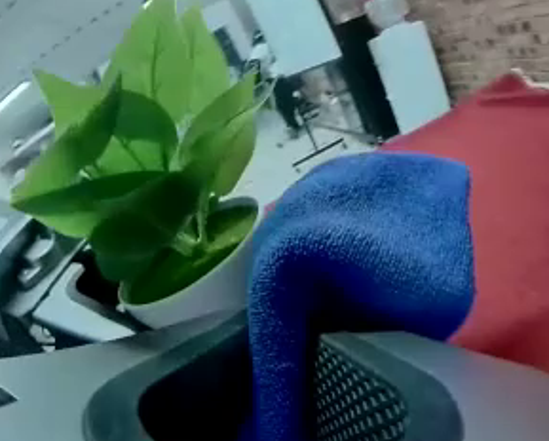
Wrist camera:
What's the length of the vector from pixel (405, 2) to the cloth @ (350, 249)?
218.7 cm

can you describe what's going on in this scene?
a blue cloth is bunched up at the gripper in the foreground, with a green leafy plant in a white pot on the left and something red on the right. behind them is an indoor room with a brick wall and some blurry furniture and equipment. the camera view is tilted.

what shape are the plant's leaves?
broad with pointed tips

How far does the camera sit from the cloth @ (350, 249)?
9.2 cm

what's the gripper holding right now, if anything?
it seems to be holding a blue cloth.

